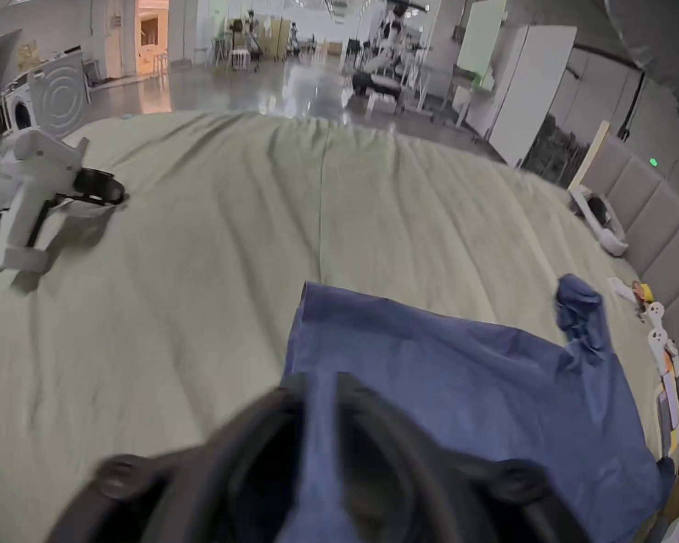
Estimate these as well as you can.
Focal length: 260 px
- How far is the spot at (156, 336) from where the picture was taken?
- 0.19 meters
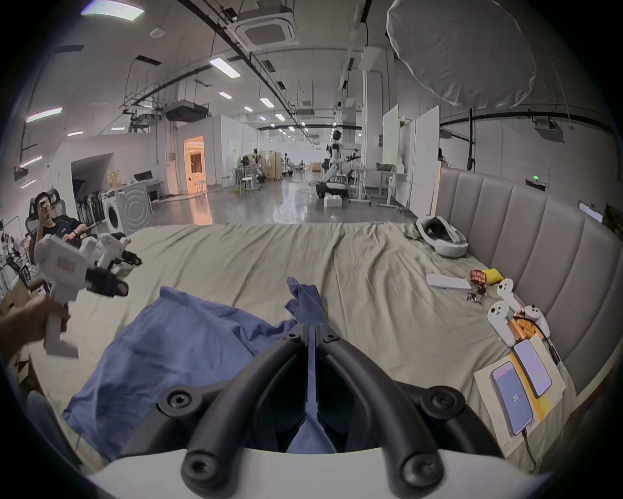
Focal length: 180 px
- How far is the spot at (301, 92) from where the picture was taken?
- 5.37 meters
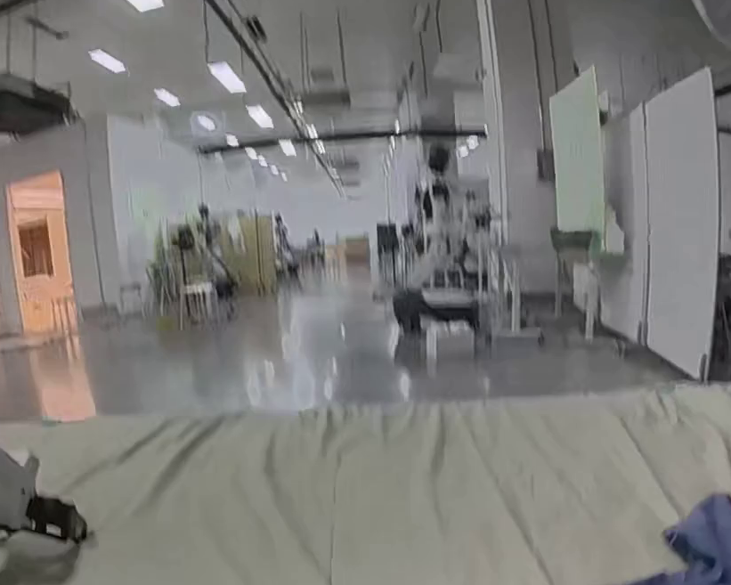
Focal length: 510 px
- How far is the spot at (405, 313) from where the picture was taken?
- 4.23 meters
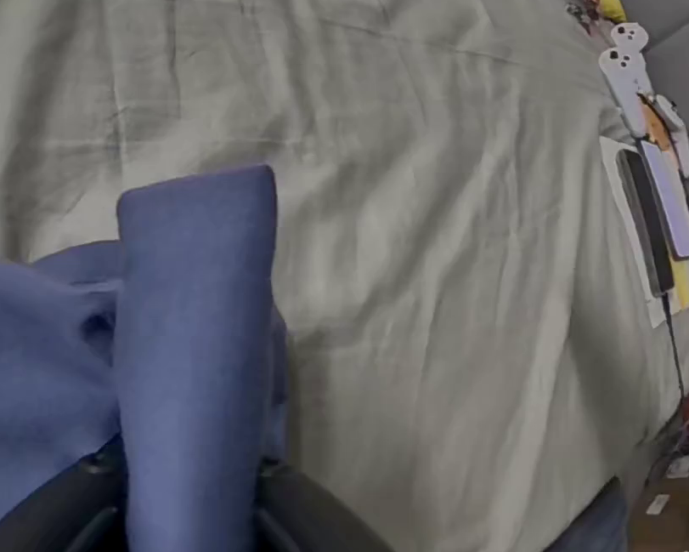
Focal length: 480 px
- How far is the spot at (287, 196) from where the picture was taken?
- 0.22 meters
